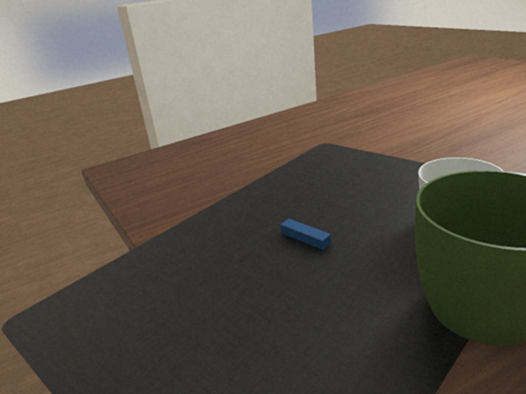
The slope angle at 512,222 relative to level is 83 degrees.
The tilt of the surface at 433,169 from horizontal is 84 degrees.
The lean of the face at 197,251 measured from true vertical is 90 degrees.
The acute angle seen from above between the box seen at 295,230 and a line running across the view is 43 degrees.
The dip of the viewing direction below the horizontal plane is 28 degrees.
